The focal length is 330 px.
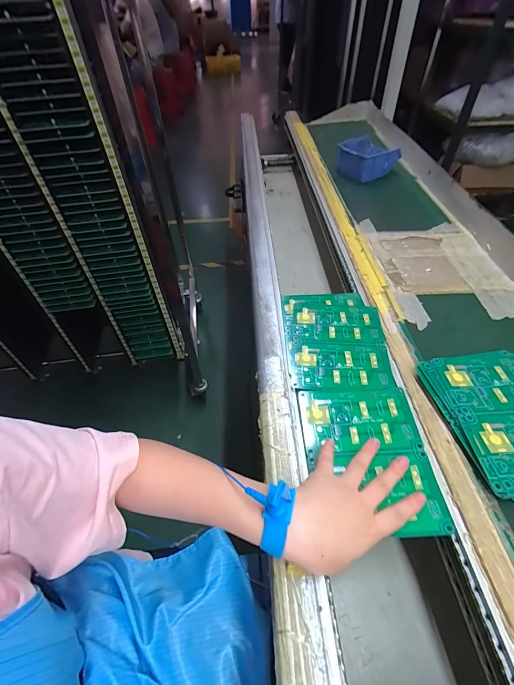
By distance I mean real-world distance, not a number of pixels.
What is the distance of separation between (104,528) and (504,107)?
2.345 m

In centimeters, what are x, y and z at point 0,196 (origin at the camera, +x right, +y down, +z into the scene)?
(-55.8, -31.9, 71.2)

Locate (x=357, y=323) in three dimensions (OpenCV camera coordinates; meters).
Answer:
(0.156, -0.029, 0.506)

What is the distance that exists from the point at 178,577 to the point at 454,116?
2.323m

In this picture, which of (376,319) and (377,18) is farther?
(377,18)

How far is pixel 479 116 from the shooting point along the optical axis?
167.5cm

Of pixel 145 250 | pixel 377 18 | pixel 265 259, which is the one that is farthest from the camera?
pixel 377 18

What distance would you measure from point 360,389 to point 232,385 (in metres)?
1.196

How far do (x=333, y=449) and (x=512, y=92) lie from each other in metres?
2.142

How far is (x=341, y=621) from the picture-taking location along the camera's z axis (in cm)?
36.2

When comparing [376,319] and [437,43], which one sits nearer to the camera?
[376,319]

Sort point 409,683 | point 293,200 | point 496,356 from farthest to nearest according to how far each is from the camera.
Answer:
point 293,200 > point 496,356 > point 409,683

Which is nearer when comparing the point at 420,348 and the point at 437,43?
the point at 420,348

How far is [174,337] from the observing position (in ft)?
3.551

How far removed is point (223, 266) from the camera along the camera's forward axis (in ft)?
6.440

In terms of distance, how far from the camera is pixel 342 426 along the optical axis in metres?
0.398

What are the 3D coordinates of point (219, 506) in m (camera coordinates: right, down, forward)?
(-0.034, 0.149, 0.296)

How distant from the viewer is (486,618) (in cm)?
28.5

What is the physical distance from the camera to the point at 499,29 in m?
1.384

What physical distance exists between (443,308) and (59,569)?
23.31 inches

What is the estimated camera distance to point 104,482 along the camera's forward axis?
30.1 centimetres

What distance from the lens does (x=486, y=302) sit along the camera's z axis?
0.543 m

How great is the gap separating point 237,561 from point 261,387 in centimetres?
22.3
